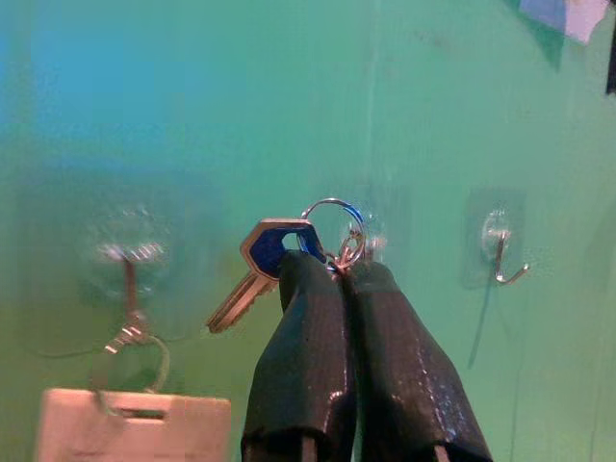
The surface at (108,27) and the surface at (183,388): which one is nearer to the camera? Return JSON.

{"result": "surface at (108,27)"}

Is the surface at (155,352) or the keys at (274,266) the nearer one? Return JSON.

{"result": "keys at (274,266)"}

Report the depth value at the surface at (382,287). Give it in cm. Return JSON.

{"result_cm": 8.2}

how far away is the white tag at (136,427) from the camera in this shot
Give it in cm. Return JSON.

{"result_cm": 12.3}

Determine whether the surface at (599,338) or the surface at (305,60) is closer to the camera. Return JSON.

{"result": "surface at (305,60)"}

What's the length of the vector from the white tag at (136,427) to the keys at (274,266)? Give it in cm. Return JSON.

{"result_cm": 6.9}

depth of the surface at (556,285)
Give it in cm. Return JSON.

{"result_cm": 26.4}

